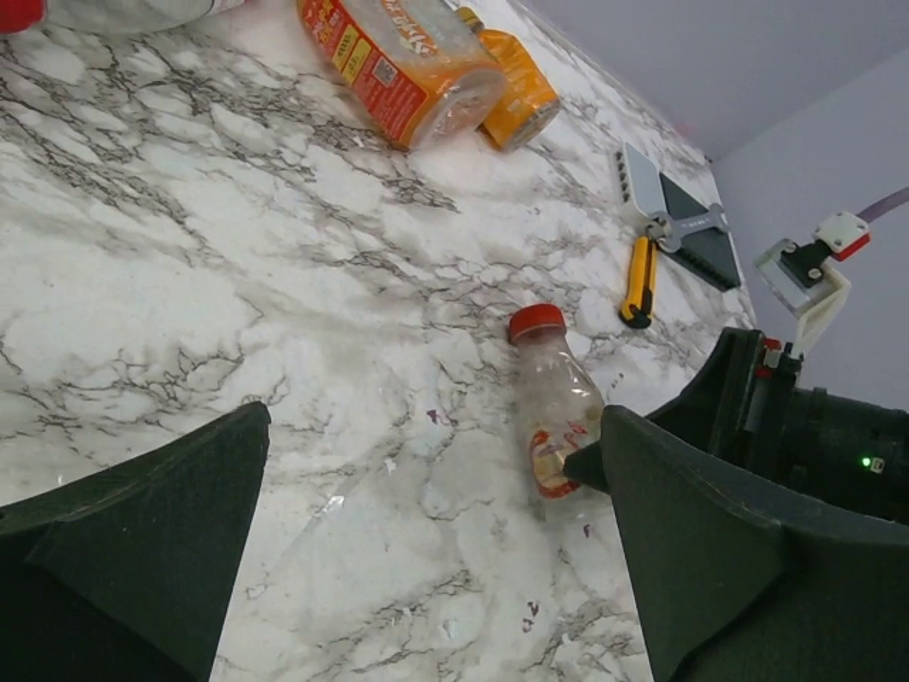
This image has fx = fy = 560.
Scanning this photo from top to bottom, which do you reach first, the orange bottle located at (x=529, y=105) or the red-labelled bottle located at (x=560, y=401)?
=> the orange bottle
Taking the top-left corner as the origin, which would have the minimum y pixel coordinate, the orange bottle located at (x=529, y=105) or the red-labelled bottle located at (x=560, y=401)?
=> the orange bottle
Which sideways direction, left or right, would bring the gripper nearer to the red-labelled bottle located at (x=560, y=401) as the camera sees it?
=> right
